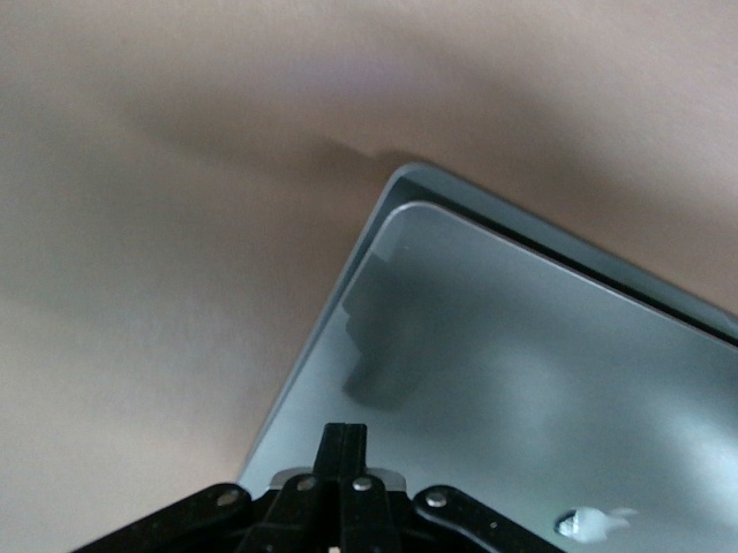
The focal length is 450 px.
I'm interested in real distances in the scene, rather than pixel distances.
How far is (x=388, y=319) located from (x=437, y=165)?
0.195 ft

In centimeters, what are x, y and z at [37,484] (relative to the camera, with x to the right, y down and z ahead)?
(-18.9, 11.5, 25.0)

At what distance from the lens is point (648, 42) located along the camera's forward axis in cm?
11.8

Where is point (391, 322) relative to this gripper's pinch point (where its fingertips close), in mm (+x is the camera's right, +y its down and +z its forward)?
(17, -47, 3)

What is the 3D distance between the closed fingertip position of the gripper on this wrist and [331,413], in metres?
0.034

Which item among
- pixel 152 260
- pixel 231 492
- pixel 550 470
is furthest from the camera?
pixel 550 470

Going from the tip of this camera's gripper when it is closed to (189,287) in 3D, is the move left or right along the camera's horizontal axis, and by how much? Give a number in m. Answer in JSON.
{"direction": "left", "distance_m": 0.059}

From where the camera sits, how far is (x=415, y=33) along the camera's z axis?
11.9 cm

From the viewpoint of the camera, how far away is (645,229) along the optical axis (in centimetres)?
14.8

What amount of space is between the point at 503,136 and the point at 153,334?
0.153 m

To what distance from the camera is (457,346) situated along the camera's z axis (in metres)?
0.173

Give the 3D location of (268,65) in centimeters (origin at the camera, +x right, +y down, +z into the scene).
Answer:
(-2.9, -6.1, 12.5)

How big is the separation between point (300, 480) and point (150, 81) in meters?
0.121

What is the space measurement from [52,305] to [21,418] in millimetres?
84

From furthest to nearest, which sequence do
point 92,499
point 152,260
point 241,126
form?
1. point 92,499
2. point 152,260
3. point 241,126

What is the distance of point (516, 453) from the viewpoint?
0.667 feet

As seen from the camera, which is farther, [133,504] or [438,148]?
[133,504]

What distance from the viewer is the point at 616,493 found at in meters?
0.213

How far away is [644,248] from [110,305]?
7.86 inches

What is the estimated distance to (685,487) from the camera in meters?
0.208

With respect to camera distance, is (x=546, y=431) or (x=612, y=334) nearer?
(x=612, y=334)

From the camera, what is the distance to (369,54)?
0.402ft

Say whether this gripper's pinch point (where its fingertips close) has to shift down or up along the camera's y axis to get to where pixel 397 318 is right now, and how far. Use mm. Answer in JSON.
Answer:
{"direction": "up", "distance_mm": 48}

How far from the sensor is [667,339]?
164 mm

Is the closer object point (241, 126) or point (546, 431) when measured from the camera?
point (241, 126)

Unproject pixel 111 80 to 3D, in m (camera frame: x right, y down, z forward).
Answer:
(-0.076, -0.059, 0.129)

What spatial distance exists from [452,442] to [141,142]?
17.2 cm
